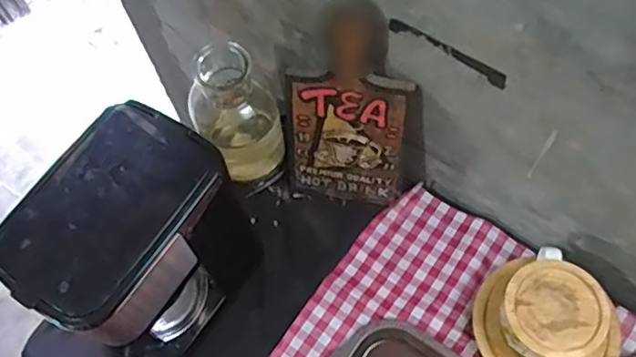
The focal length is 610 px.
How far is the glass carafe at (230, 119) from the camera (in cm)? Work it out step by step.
Opposite edges: (199, 50), (275, 181)
True size ≈ 18.7 cm
Apparent size = √((275 − 199)² + (181 − 50)²) = 151 px
Depth = focal length × true size / apparent size = 610 × 18.7 / 151 = 75.5 cm
